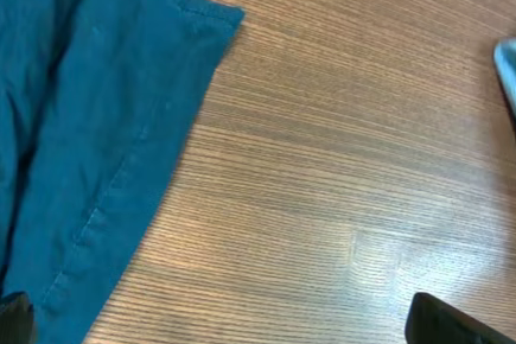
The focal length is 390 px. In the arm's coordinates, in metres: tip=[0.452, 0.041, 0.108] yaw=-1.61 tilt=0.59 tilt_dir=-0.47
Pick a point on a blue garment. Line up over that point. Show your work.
Blue garment: pixel (29, 67)
Where the gripper would land: (161, 252)
Offset right in the image ≈ -0.066 m
Offset up in the image ≈ 0.089 m
Image right, in the arm's axes = (cos(yaw), sin(yaw)) = (cos(-1.61), sin(-1.61)) = (-0.039, -0.999)
Image up, in the arm's axes = (-sin(yaw), cos(yaw)) = (0.999, -0.039)
Move = offset right * image right + offset up * image up = -0.066 * (-0.039, -0.999) + 0.089 * (0.999, -0.039) = (0.091, 0.062) m
Goal = tip + move = (0.452, 0.041) + (0.091, 0.062) = (0.543, 0.103) m
Length of the move = sqrt(0.091^2 + 0.062^2) = 0.110 m
Already lined up (within 0.02 m)? 0.110 >= 0.02, so no
